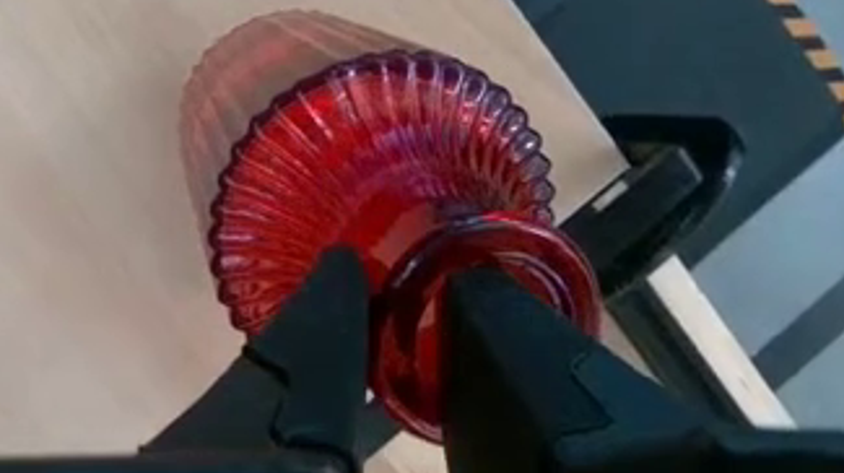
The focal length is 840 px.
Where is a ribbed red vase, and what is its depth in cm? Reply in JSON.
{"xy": [362, 146], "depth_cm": 12.1}
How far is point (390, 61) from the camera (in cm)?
12.6
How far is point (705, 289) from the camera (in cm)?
133.7
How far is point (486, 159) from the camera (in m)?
0.122
